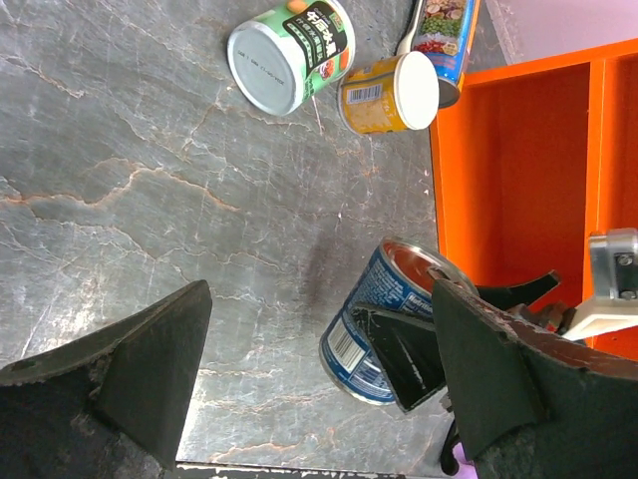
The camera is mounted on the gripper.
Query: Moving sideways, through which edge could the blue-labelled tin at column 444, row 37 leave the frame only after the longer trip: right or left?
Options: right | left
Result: left
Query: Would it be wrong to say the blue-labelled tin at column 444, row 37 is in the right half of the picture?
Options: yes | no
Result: no
